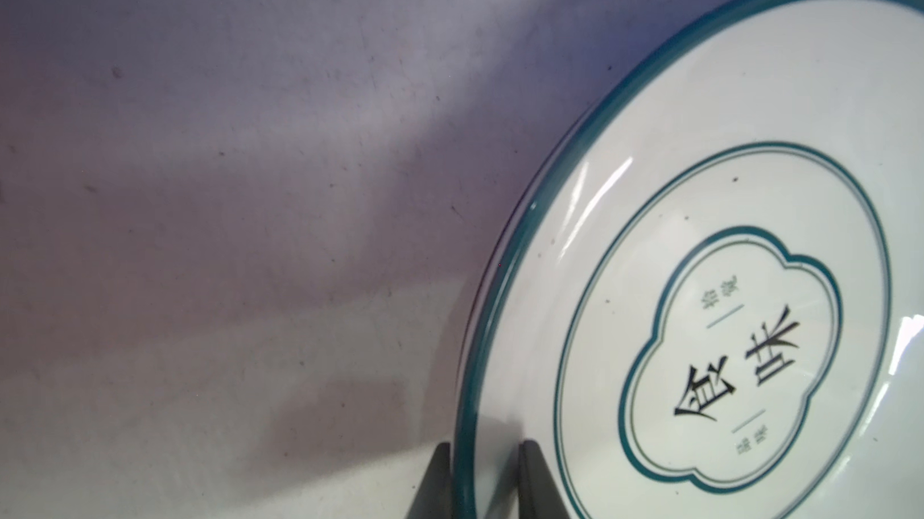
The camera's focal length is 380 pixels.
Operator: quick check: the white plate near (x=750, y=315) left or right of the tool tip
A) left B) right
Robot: B)
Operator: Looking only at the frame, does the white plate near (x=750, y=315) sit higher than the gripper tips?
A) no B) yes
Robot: B)
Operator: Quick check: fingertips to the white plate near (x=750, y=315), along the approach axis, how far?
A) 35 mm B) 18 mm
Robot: A)
